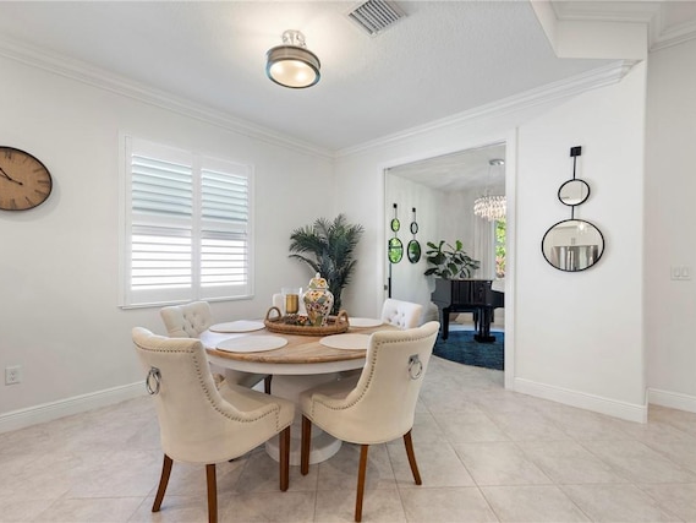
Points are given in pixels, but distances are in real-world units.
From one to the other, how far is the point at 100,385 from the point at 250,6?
318cm

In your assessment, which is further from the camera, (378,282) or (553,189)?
(378,282)

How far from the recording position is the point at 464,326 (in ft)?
21.4

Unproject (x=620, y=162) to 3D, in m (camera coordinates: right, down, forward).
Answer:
(2.21, -0.80, 2.62)

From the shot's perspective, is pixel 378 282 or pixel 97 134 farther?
pixel 378 282

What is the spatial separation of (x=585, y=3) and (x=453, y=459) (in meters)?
3.34

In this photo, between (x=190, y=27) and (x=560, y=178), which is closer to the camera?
(x=190, y=27)

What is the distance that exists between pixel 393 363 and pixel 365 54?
7.57 feet

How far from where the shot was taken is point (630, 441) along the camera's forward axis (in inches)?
88.9

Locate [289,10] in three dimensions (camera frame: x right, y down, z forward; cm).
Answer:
(-38, -161, 207)

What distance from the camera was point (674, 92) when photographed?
275cm

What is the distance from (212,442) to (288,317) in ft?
3.67

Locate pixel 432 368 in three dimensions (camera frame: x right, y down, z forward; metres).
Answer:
(1.01, 1.28, 3.88)

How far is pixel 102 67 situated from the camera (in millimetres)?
2699

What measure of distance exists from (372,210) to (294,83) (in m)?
2.26

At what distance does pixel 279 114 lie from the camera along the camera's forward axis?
354 centimetres

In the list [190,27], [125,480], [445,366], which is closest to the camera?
[125,480]

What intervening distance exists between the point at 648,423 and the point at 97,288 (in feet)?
15.2

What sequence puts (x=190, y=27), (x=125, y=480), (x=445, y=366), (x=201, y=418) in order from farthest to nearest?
(x=445, y=366) → (x=190, y=27) → (x=125, y=480) → (x=201, y=418)

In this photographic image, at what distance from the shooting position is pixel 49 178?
2.51m

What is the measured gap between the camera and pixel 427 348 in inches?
64.6

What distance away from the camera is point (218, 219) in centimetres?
358

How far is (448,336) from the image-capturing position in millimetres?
5399
